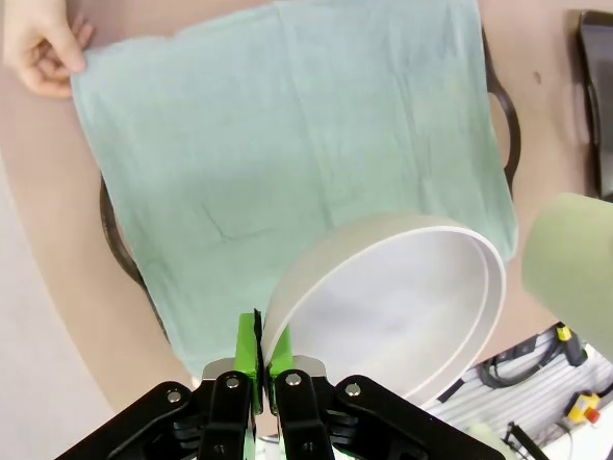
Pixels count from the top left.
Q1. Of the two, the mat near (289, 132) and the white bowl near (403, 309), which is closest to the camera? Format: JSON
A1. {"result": "white bowl"}

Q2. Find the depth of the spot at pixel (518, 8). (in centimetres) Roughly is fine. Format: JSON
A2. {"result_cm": 35}

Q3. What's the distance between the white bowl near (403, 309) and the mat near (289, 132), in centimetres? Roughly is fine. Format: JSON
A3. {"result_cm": 22}

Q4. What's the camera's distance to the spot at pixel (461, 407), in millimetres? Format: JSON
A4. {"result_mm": 677}

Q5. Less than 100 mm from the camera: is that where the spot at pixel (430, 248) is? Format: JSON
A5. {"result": false}

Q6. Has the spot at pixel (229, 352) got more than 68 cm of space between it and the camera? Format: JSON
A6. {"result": false}

